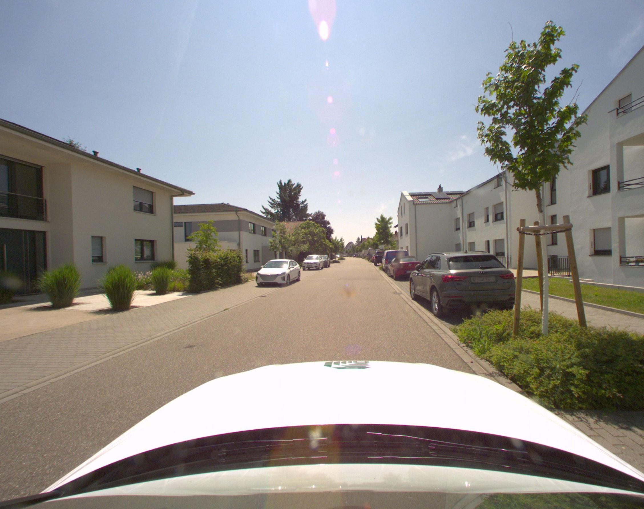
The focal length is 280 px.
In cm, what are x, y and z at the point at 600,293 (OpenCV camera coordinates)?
(915, 125, 838)

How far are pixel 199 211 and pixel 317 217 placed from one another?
40589mm

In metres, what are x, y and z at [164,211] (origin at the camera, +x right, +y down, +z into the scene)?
(-9.76, -2.67, 18.19)

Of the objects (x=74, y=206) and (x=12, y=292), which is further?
(x=74, y=206)

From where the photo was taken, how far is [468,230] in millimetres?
27086

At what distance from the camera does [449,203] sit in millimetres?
31410

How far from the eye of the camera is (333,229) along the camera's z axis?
70.1m

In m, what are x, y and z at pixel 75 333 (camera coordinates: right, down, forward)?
(-5.48, 1.75, 6.64)

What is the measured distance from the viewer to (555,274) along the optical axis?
46.4 feet

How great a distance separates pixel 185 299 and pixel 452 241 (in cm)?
2895

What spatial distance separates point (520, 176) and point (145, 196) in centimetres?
1857

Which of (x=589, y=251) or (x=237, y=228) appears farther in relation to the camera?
(x=237, y=228)

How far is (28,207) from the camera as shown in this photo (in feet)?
42.3

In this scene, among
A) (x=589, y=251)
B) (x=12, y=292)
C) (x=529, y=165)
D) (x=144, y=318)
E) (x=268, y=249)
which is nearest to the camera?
(x=529, y=165)

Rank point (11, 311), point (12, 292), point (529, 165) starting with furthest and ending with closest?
point (12, 292) → point (11, 311) → point (529, 165)

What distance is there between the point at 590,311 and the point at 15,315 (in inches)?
601

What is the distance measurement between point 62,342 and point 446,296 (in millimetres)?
8144

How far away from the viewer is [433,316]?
675cm

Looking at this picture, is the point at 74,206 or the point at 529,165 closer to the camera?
the point at 529,165

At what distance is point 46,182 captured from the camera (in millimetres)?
12714

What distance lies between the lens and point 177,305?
33.4 ft

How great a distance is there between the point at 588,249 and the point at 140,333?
1848 cm

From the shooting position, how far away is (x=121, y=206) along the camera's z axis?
15019 mm
